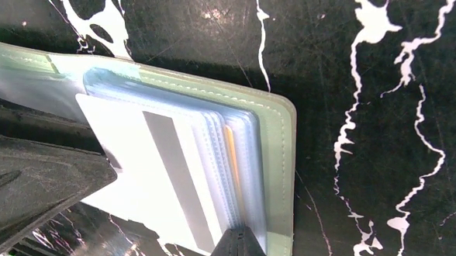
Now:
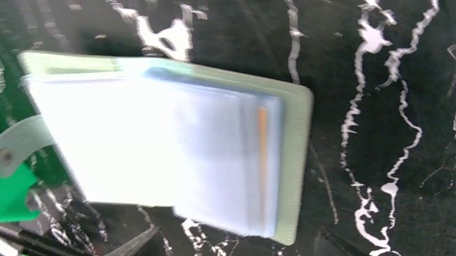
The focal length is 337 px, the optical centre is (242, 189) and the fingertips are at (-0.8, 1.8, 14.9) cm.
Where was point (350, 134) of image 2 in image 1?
[343, 154]
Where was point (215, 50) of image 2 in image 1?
[160, 40]
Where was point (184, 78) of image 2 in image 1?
[131, 84]
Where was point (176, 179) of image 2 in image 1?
[141, 198]
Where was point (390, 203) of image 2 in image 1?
[399, 241]
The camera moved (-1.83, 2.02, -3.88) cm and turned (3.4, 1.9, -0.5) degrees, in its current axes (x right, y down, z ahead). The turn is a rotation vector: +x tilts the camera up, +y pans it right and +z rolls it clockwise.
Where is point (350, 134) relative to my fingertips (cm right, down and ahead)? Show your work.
In image 1: (343, 154)
Lens distortion: small
Corrected for the turn = (343, 154) rotated by (-3.4, -1.9, 0.5) degrees = (331, 175)
Disparity in y = 175 − 134 = 41 px
Pixels from centre = 175 − 189 = -14 px
Depth = (focal length × move down − pixels from centre × move ahead) / disparity = (337 × 2.02 − (-14) × (-3.88)) / 41 = (680.74 − 54.32) / 41 = 626.42 / 41 = 15.3 cm
Right of the camera = (x − centre x) × depth / focal length = (350 − 242) × 15.3 / 337 = 4.9 cm
Down from the camera = (y − centre y) × depth / focal length = (134 − 189) × 15.3 / 337 = -2.5 cm
From the fingertips = (right, down, depth) − fingertips = (4.9, -2.5, 15.3) − (-0.8, 1.8, 14.9) = (5.7, -4.3, 0.4) cm
Between the fingers? no
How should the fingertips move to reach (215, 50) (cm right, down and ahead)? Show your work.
In image 1: (160, 40)
Lens distortion: small
Corrected for the turn = (160, 40) rotated by (-3.4, -1.9, 0.5) degrees = (151, 61)
Disparity in x = 151 − 215 = -64 px
Pixels from centre = 151 − 242 = -91 px
Depth = (focal length × move right − pixels from centre × move ahead) / disparity = (337 × (-1.83) − (-91) × (-3.88)) / (-64) = (-616.71 − 353.08) / (-64) = -969.79 / (-64) = 15.2 cm
Right of the camera = (x − centre x) × depth / focal length = (215 − 242) × 15.2 / 337 = -1.2 cm
Down from the camera = (y − centre y) × depth / focal length = (50 − 189) × 15.2 / 337 = -6.3 cm
From the fingertips = (right, down, depth) − fingertips = (-1.2, -6.3, 15.2) − (-0.8, 1.8, 14.9) = (-0.4, -8.1, 0.3) cm
Between the fingers? no
